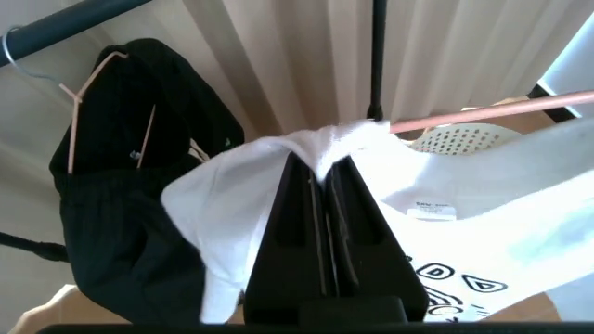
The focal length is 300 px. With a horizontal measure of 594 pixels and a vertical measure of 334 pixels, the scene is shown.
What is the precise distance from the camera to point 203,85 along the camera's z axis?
653 millimetres

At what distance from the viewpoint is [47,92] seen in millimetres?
585

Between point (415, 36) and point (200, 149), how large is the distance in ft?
2.021

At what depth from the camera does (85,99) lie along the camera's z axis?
1.242 ft

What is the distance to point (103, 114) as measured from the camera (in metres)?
0.413

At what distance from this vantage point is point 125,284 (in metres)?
0.390

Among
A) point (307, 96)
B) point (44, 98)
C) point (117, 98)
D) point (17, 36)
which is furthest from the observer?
point (307, 96)

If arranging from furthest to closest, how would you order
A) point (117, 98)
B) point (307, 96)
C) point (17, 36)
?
point (307, 96) → point (117, 98) → point (17, 36)

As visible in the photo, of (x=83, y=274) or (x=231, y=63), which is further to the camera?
(x=231, y=63)

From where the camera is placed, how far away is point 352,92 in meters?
0.930

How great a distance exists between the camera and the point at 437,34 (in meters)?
0.788

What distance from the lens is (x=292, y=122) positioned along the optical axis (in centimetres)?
94.4

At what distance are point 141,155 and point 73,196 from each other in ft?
0.481

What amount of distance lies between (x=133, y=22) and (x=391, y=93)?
717 millimetres

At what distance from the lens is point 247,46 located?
67.0cm

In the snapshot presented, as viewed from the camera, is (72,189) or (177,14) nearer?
(72,189)

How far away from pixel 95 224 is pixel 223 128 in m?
0.401

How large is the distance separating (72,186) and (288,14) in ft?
1.681

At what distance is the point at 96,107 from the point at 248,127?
1.871 ft

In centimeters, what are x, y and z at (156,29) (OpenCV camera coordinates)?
(-26.6, -26.5, 57.8)

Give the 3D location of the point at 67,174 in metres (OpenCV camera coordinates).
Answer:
(-0.257, 0.011, 0.337)

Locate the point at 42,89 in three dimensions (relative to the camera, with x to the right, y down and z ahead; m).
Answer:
(-0.490, -0.148, 0.579)

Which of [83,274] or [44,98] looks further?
[44,98]
